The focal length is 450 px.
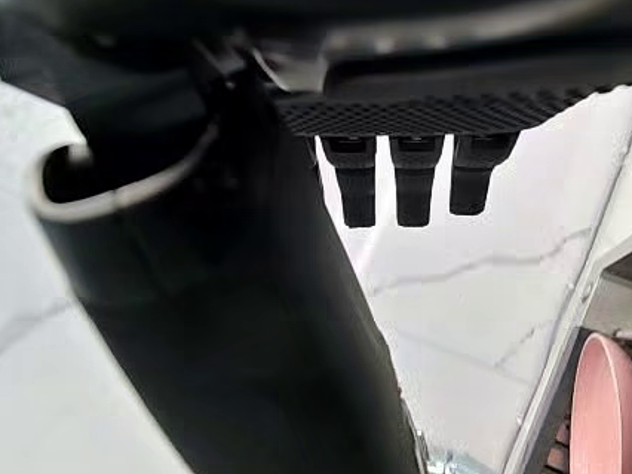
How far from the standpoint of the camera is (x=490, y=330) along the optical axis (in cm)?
63.0

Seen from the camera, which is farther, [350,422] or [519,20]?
[350,422]

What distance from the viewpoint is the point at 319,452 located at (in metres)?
0.068

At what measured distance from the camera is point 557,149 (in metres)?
0.648

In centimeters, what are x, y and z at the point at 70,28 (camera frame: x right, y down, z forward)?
(-2.6, -2.2, 5.4)

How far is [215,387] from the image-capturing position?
0.062 meters

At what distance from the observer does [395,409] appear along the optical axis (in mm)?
78

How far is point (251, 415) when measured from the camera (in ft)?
0.211

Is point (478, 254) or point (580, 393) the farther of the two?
point (478, 254)

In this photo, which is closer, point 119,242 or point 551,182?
point 119,242

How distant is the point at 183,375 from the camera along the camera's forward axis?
0.062 meters

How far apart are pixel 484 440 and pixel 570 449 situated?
20.2 cm

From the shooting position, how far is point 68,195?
6.0 centimetres

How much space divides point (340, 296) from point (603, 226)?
2.165 ft

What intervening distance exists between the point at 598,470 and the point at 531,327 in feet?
0.864

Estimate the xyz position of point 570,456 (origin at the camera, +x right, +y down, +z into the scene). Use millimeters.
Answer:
(257, 224, 416)

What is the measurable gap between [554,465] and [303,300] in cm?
50.1

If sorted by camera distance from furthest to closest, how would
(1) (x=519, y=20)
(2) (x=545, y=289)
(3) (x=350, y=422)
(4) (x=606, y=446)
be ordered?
1. (2) (x=545, y=289)
2. (4) (x=606, y=446)
3. (3) (x=350, y=422)
4. (1) (x=519, y=20)

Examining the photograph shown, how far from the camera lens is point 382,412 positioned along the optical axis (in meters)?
0.073

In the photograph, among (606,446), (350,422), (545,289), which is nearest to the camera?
(350,422)

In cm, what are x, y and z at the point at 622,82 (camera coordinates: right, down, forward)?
(4.0, -2.1, 5.5)

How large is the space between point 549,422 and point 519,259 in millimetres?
261

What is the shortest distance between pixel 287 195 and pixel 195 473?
0.047 metres
